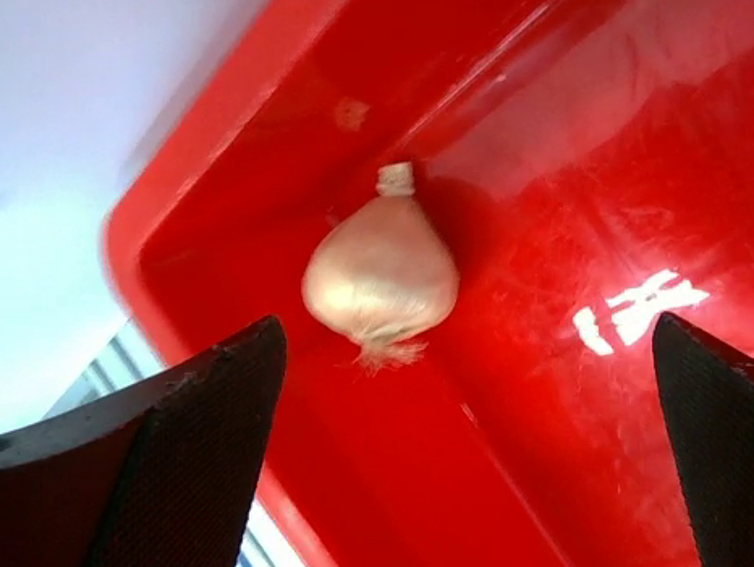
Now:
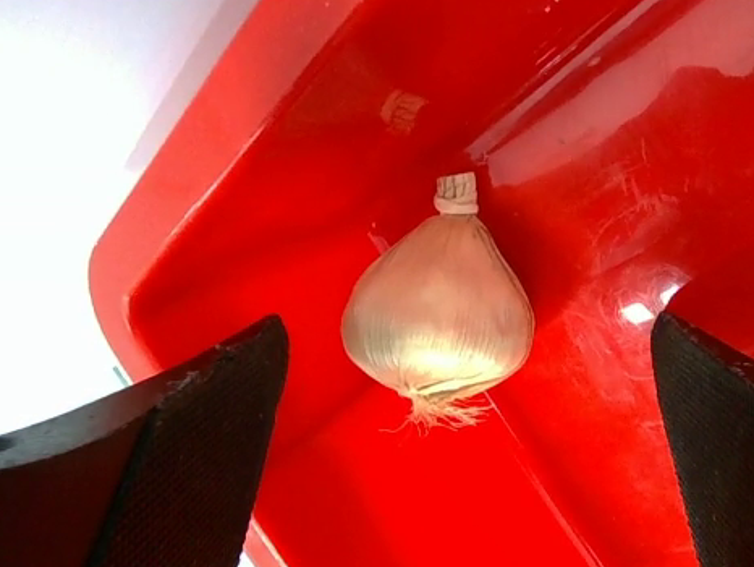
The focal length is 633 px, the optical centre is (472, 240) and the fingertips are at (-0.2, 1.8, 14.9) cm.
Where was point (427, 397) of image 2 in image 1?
[372, 341]
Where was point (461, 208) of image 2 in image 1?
[400, 190]
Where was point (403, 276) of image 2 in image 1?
[353, 245]
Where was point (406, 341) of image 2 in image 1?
[356, 298]
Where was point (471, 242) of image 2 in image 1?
[407, 217]
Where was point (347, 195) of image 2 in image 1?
[304, 181]
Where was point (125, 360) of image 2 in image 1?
[132, 311]
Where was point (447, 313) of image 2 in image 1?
[388, 273]
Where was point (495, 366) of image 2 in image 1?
[427, 316]
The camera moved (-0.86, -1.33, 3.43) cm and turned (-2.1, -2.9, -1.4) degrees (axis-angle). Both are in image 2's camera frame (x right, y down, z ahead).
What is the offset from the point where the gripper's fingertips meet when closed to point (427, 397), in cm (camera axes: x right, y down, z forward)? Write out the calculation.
Match in image 1: (372, 341)
Lens distortion: small
Corrected for the turn = (372, 341) rotated by (2.1, 2.9, 1.4) degrees = (403, 315)
Disparity in y = 315 − 397 = -82 px
Pixels from centre = 315 − 240 = 75 px
Depth = (focal length × move down − pixels from centre × move ahead) ÷ disparity = (633 × (-1.33) − 75 × 3.43) ÷ (-82) = (-841.89 − 257.25) ÷ (-82) = -1099.14 ÷ (-82) = 13.4 cm
Right of the camera = (x − centre x) × depth ÷ focal length = (427 − 472) × 13.4 ÷ 633 = -1.0 cm
Down from the camera = (y − centre y) × depth ÷ focal length = (397 − 240) × 13.4 ÷ 633 = 3.3 cm
Offset = (right, down, depth) − fingertips = (-1.0, 3.3, 13.4) − (-0.2, 1.8, 14.9) = (-0.8, 1.5, -1.5) cm
Between the fingers? yes
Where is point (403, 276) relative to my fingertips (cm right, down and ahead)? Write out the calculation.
Match in image 1: (353, 245)
Lens distortion: small
Corrected for the turn = (353, 245) rotated by (2.1, 2.9, 1.4) degrees = (386, 219)
Disparity in y = 219 − 276 = -57 px
Pixels from centre = 219 − 240 = -21 px
Depth = (focal length × move down − pixels from centre × move ahead) ÷ disparity = (633 × (-1.33) − (-21) × 3.43) ÷ (-57) = (-841.89 − (-72.03)) ÷ (-57) = -769.86 ÷ (-57) = 13.5 cm
Right of the camera = (x − centre x) × depth ÷ focal length = (403 − 472) × 13.5 ÷ 633 = -1.5 cm
Down from the camera = (y − centre y) × depth ÷ focal length = (276 − 240) × 13.5 ÷ 633 = 0.8 cm
Offset = (right, down, depth) − fingertips = (-1.5, 0.8, 13.5) − (-0.2, 1.8, 14.9) = (-1.3, -1.0, -1.4) cm
Between the fingers? maybe
